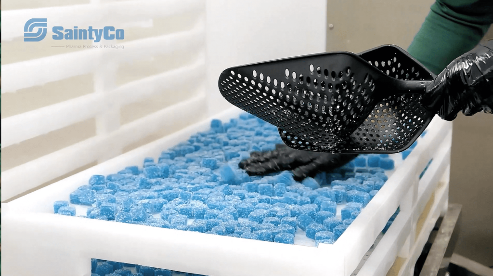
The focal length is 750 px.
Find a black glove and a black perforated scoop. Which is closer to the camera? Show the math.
Black glove: at (293, 162), depth ≈ 112.6 cm
Black perforated scoop: at (335, 98), depth ≈ 76.2 cm
Comparison: 76.2 < 112.6
Closer to the camera: black perforated scoop
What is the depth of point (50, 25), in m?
1.07
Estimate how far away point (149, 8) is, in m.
1.32
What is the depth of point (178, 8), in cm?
141.1
